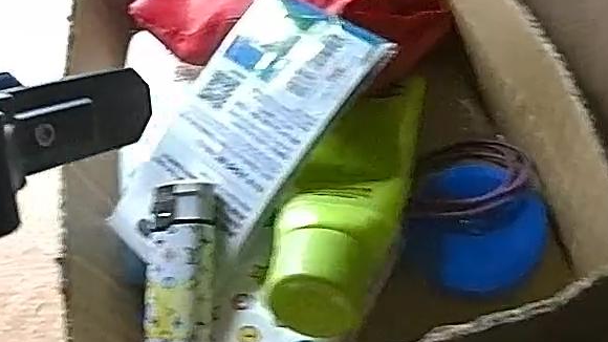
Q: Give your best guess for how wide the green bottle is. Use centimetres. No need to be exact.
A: 4 cm.
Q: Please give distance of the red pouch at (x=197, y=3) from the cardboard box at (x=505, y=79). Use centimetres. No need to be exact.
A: 13 cm.
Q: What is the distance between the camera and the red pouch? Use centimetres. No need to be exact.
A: 27 cm.
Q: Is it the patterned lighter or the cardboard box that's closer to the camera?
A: The patterned lighter.
